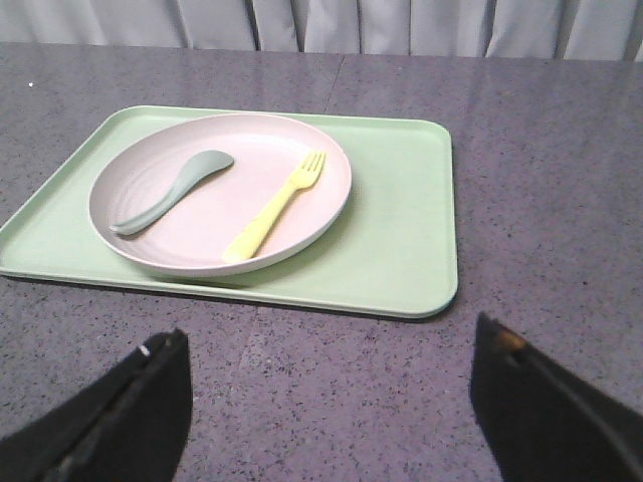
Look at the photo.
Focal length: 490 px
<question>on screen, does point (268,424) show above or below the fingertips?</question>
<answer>below</answer>
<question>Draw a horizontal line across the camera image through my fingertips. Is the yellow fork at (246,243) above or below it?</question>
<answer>above</answer>
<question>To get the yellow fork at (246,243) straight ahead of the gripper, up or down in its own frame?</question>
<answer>down</answer>
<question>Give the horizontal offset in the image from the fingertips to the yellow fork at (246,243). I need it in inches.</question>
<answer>left: 2.5</answer>
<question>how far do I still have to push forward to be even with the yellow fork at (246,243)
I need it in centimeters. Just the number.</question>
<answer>27.4</answer>
